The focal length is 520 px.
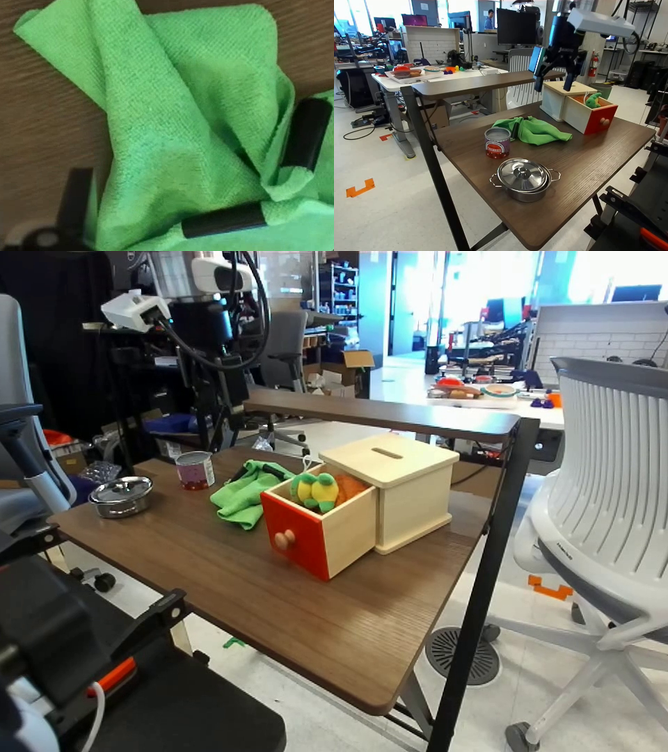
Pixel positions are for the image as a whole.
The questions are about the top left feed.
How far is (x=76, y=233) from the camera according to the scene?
0.122 m

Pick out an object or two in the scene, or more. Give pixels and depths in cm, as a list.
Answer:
- green microfibre cloth (186, 127): 29.3 cm

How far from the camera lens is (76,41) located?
0.281 meters

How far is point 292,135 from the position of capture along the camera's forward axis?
1.033 feet

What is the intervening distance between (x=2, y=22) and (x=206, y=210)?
0.548 feet

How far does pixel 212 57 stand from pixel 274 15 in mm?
49

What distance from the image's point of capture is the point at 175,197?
33.2 cm

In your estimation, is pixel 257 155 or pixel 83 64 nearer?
pixel 83 64

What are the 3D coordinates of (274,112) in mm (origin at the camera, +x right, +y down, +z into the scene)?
(63, -8, 308)

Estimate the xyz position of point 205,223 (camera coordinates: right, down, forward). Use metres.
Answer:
(0.024, 0.061, 0.326)

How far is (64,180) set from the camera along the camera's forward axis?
1.100 ft

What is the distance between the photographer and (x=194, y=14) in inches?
11.17

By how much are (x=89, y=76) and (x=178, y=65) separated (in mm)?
51

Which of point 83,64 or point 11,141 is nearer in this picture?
point 83,64

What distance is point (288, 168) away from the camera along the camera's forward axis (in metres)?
0.304

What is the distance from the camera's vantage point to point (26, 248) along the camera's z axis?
0.360 feet

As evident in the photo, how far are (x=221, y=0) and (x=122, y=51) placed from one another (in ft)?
0.223
